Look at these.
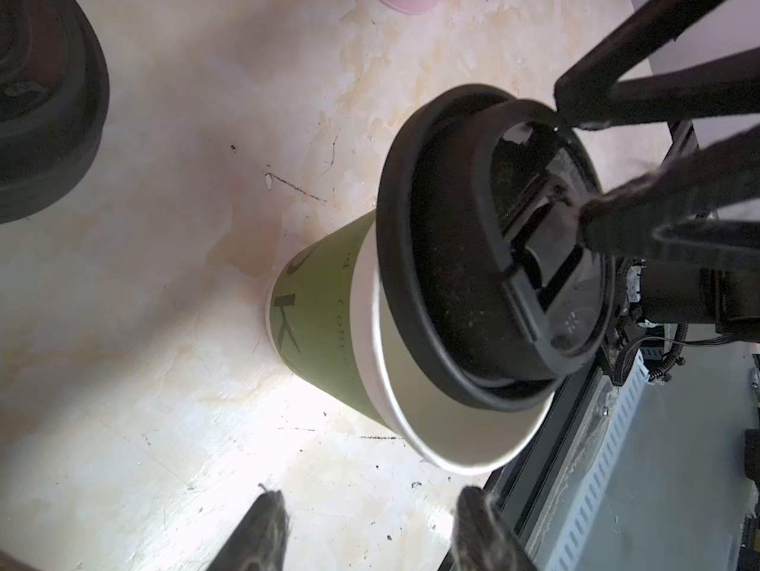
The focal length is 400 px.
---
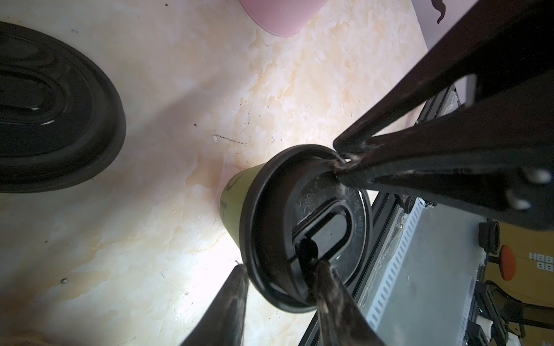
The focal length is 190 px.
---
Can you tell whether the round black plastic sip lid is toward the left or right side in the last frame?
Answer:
Left
